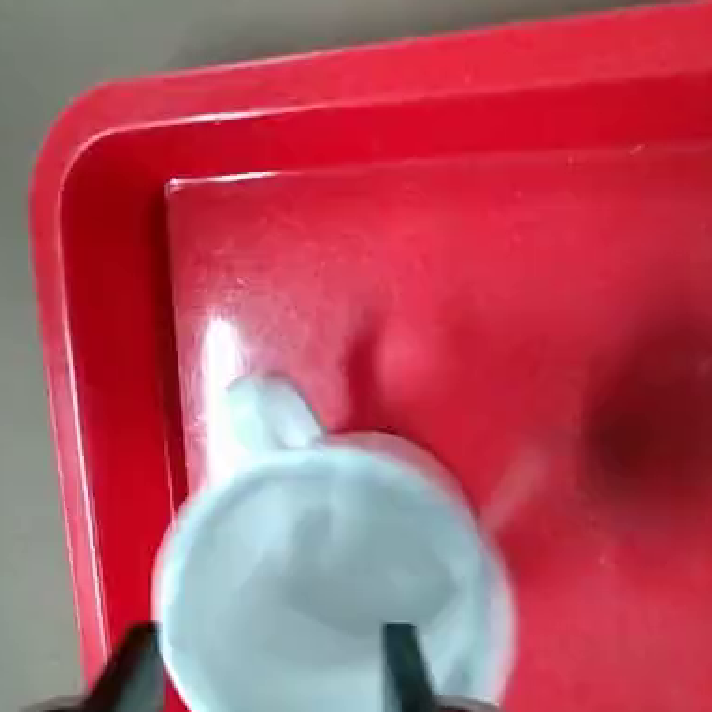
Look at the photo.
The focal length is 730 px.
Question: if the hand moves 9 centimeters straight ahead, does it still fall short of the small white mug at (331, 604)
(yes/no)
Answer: No

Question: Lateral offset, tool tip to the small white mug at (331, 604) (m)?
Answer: 0.013 meters right

